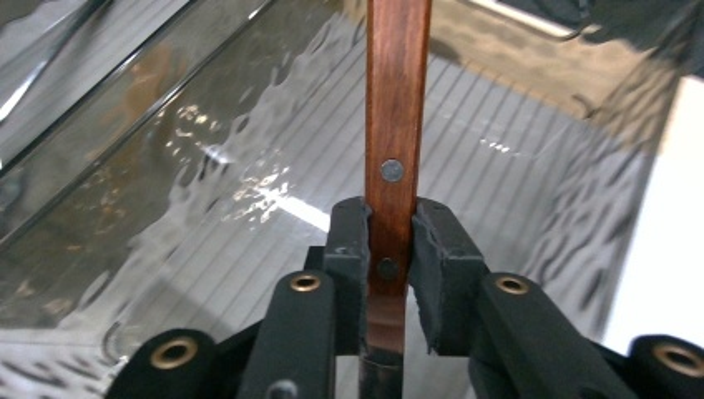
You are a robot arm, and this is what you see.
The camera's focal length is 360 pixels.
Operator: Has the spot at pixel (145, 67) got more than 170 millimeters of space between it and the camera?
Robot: no
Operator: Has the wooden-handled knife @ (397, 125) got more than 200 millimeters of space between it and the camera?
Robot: no
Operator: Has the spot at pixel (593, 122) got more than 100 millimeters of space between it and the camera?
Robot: yes
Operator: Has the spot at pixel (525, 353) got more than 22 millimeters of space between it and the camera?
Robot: yes
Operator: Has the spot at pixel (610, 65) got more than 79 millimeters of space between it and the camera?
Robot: yes
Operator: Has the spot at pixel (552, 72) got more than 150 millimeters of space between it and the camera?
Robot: yes
